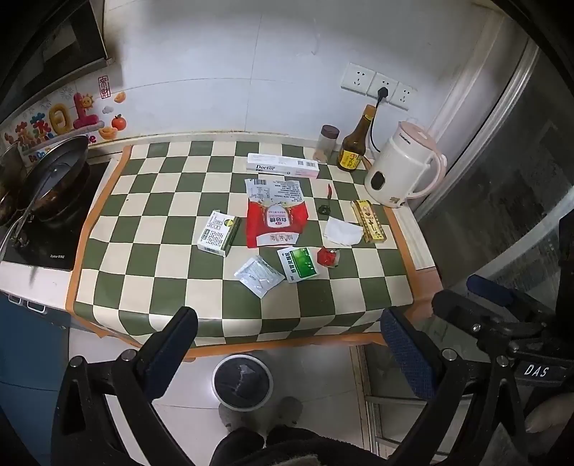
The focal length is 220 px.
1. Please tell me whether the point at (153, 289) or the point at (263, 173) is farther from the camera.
The point at (263, 173)
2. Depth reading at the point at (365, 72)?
18.1 in
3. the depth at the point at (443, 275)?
25.6 in
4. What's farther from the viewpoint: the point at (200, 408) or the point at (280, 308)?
The point at (200, 408)
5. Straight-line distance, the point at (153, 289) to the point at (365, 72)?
29.9 in
